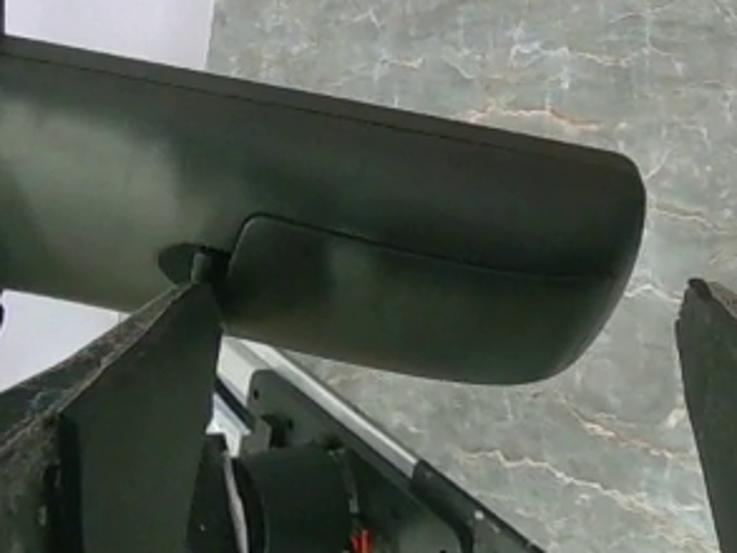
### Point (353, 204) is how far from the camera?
~5.6 in.

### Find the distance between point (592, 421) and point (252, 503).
~6.8 in.

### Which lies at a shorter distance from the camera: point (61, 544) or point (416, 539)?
Point (61, 544).

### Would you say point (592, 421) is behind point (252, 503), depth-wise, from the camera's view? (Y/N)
N.

